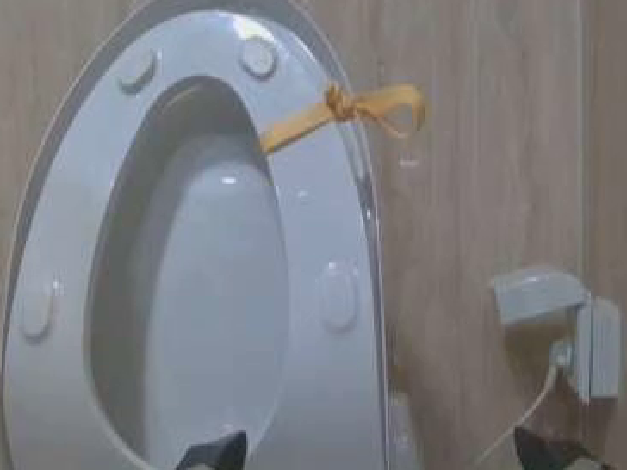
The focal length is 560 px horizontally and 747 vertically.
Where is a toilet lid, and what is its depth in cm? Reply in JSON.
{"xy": [193, 276], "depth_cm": 60.9}
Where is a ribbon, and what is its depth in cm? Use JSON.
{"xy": [340, 105], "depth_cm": 54.4}
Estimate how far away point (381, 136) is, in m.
0.86
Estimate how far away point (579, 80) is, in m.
0.84
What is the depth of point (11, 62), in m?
0.87
